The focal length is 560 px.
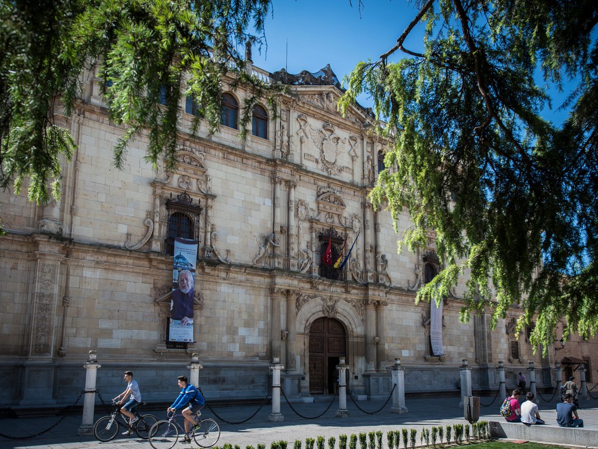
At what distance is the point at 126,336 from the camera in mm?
18686

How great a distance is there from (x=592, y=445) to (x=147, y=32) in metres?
12.1

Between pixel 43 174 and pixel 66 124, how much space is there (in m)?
13.6

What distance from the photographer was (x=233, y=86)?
5.54 meters

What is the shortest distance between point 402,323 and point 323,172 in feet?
27.8

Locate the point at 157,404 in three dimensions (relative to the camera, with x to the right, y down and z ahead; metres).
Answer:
(-4.68, 5.93, 18.43)

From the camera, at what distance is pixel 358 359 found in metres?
25.5

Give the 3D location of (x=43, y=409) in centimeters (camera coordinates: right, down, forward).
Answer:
(-732, 531, 1609)

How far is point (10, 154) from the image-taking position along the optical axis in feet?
16.1

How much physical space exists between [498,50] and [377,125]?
2.63m

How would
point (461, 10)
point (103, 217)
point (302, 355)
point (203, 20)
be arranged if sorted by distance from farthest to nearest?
point (302, 355)
point (103, 217)
point (461, 10)
point (203, 20)

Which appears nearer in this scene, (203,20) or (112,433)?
(203,20)

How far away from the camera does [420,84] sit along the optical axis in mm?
8927

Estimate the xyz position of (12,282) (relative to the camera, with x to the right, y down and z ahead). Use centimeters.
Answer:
(-859, 173, 1680)

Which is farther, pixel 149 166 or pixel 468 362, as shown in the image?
pixel 468 362

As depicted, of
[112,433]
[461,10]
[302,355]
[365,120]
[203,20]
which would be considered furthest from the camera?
[365,120]

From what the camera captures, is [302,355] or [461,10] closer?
[461,10]

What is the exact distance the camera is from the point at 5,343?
53.8ft

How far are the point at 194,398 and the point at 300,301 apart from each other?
40.3ft

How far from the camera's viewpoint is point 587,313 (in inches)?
327

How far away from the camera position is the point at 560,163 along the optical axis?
824cm

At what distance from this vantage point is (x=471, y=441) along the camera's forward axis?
12656 mm

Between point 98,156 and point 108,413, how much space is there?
8.53m
